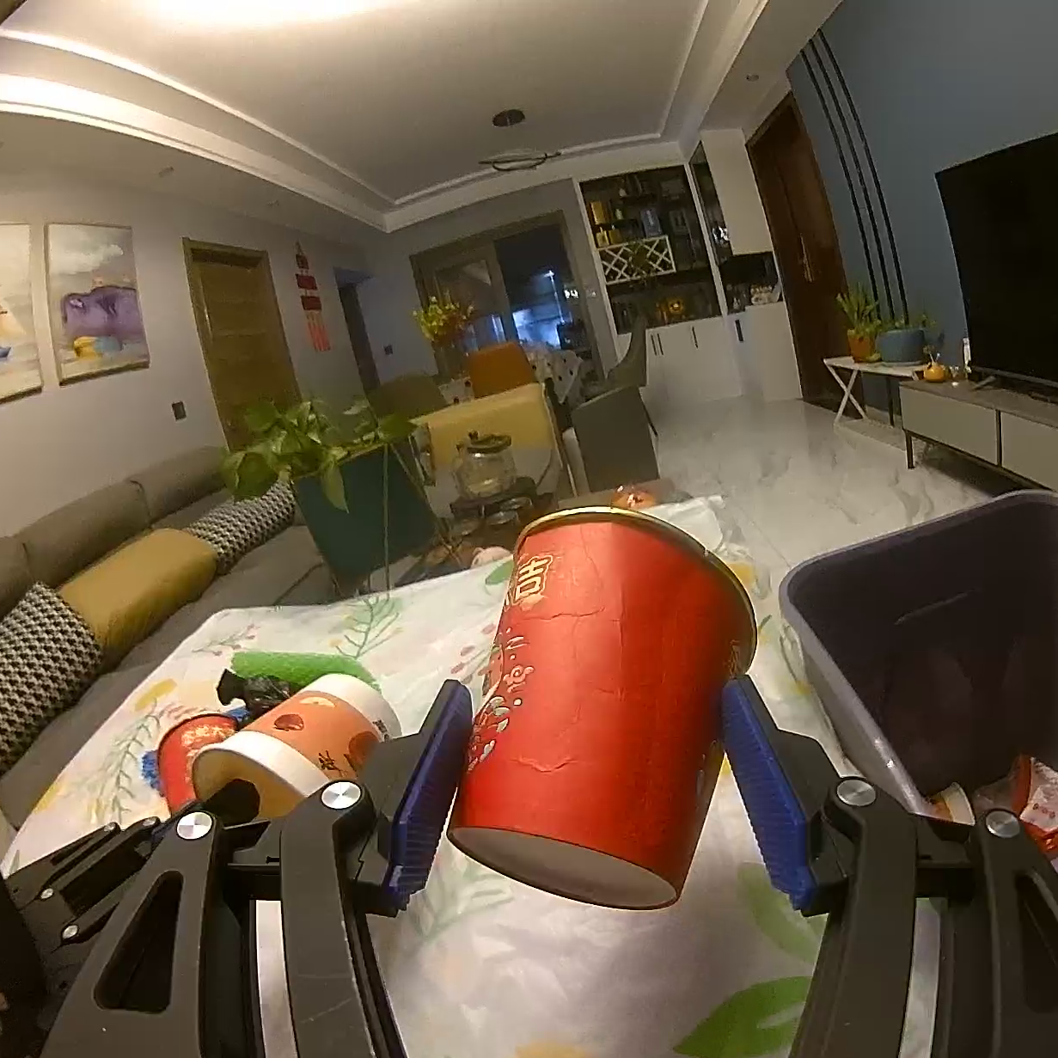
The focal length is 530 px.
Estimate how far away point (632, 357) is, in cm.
364.4
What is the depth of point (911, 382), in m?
1.836
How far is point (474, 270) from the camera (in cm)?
436.9
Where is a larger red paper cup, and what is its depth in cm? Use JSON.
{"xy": [600, 714], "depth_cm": 9.6}
